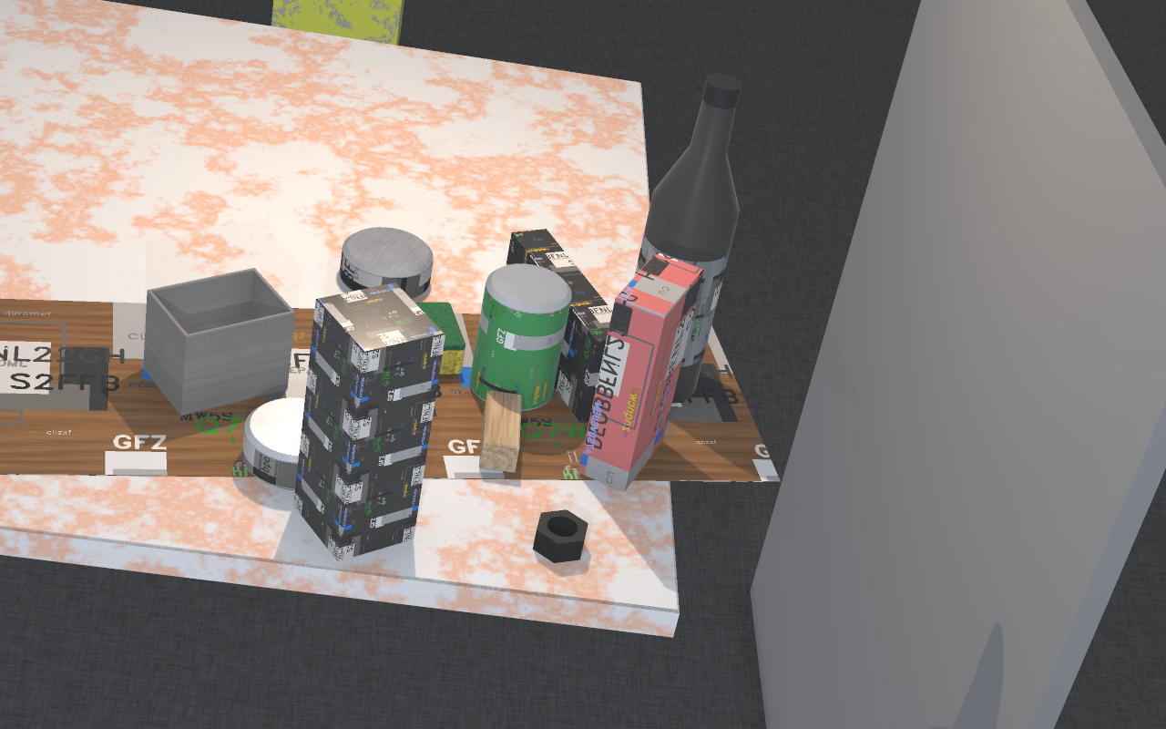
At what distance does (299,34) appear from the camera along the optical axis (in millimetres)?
2194

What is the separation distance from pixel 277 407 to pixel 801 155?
2453 mm

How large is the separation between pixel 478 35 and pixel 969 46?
221.1cm

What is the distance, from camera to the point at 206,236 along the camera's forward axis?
5.926 feet

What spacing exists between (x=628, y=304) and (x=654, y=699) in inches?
43.47

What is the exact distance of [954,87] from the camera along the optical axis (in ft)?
6.600

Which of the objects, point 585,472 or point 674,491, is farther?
point 674,491

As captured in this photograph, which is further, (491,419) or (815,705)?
(815,705)

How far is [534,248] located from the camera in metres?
1.718

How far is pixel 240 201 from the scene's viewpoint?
6.130 feet

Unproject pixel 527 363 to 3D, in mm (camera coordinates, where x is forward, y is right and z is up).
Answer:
(1625, -47, 1)

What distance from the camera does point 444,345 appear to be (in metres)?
1.665

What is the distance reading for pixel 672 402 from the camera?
1.707 meters

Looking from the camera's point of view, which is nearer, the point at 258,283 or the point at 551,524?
the point at 551,524

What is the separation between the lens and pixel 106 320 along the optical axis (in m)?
1.666

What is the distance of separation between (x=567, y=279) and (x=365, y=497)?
339 millimetres

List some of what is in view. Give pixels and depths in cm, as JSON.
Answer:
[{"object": "block", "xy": [501, 431], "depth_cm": 158.3}, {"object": "box", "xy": [639, 370], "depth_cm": 152.5}]

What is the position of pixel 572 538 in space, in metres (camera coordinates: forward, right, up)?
(1.498, -0.008, -0.136)
